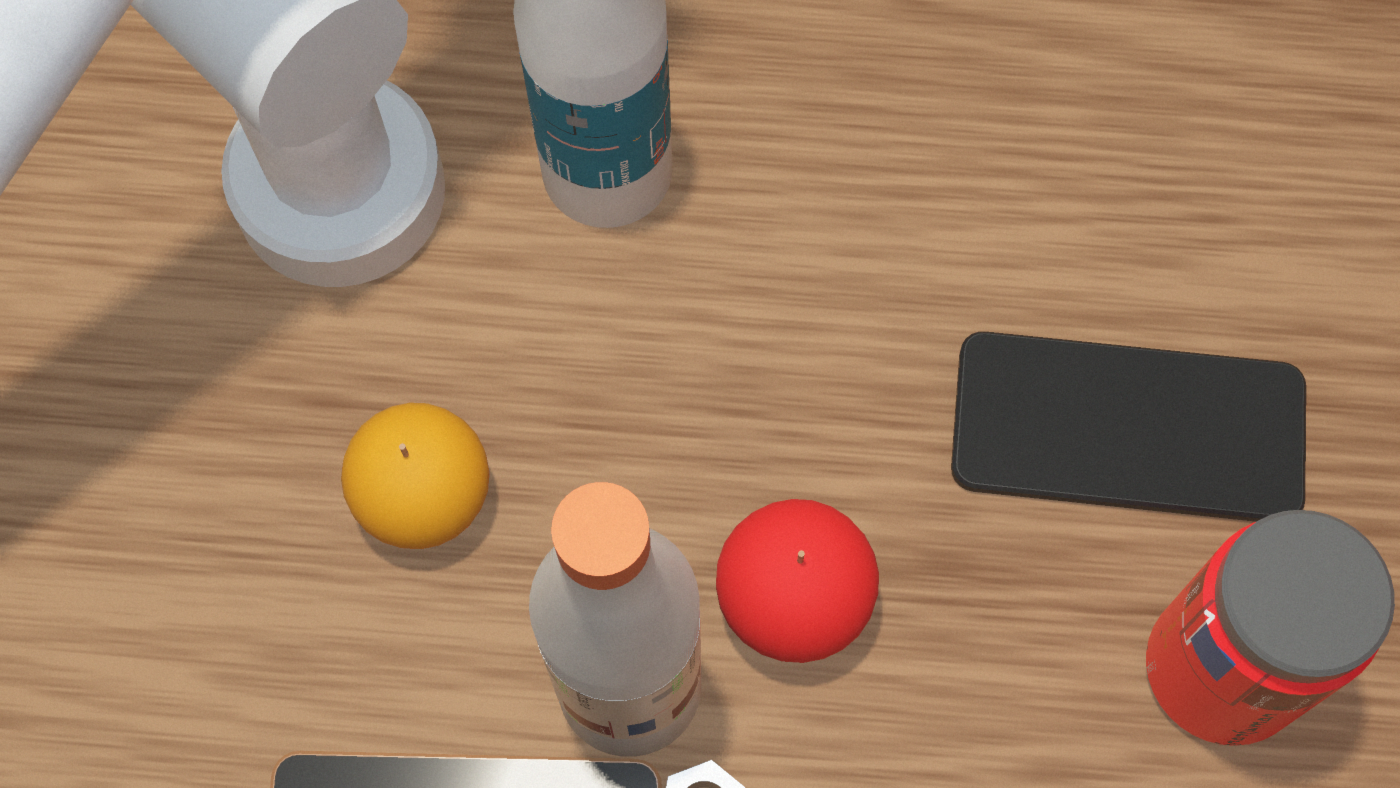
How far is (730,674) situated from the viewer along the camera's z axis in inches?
32.72

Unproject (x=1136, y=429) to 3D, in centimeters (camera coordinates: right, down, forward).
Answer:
(18.8, 1.5, 85.8)

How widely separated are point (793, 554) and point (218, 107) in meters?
0.35

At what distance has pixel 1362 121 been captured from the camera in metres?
0.92

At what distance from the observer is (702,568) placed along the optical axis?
847 millimetres

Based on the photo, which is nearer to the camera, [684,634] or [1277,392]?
[684,634]

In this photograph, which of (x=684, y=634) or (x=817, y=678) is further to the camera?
(x=817, y=678)

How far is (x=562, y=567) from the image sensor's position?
62.4 cm

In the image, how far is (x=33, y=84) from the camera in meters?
0.65

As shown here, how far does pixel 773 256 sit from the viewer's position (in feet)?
2.94

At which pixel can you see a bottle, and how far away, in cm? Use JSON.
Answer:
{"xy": [617, 623], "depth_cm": 66.0}

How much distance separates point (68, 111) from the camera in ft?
3.03

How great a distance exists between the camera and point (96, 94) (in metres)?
0.93

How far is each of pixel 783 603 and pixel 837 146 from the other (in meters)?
0.24

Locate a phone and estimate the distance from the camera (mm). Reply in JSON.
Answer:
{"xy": [1129, 427], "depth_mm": 859}

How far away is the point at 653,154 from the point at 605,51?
0.10m

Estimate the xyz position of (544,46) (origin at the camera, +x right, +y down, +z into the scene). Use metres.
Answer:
(-0.060, -0.134, 0.768)

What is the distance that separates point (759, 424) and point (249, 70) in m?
0.27

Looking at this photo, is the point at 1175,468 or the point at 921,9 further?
the point at 921,9
